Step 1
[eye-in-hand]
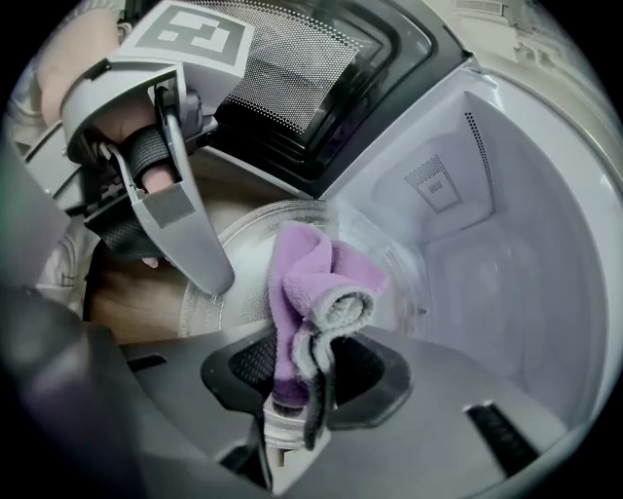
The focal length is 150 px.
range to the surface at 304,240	11.8 centimeters.
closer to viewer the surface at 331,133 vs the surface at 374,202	The surface at 331,133.
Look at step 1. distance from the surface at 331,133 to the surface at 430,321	35.4 centimeters.
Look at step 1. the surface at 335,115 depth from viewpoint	11.6 centimeters.
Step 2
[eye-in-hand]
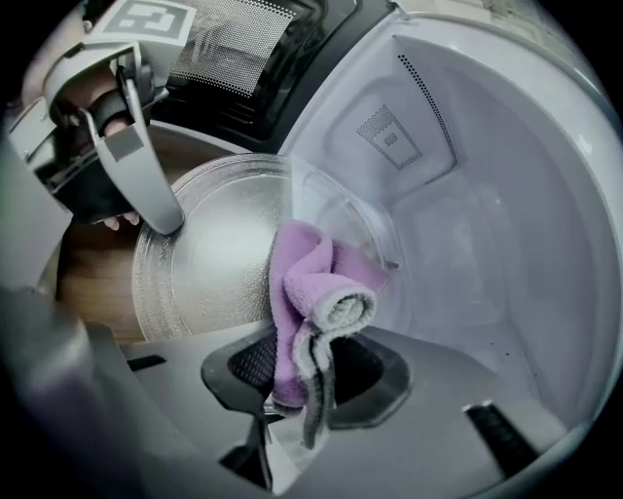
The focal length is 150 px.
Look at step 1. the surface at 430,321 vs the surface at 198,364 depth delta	18.3 centimeters.
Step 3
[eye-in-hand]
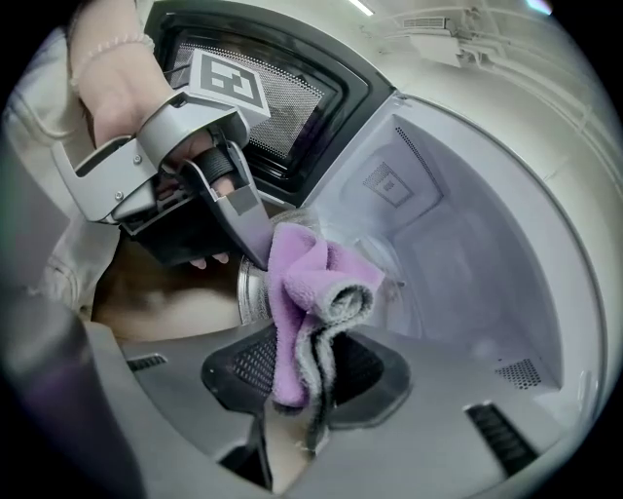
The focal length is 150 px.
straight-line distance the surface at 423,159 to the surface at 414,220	17.9 centimeters.
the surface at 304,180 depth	22.4 centimeters.
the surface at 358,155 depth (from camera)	18.2 centimeters.
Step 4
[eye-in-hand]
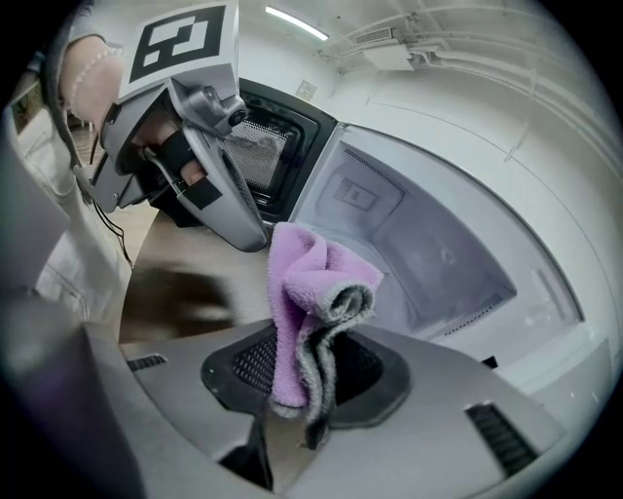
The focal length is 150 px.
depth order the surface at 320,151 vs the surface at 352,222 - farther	The surface at 352,222.
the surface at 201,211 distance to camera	8.1 centimeters.
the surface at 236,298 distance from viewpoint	19.5 centimeters.
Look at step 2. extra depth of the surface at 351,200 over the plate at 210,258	11.8 centimeters.
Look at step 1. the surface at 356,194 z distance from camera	18.2 centimeters.
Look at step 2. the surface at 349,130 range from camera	17.1 centimeters.
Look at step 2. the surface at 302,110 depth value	13.3 centimeters.
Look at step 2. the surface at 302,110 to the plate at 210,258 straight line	18.2 centimeters.
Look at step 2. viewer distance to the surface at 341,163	21.1 centimeters.
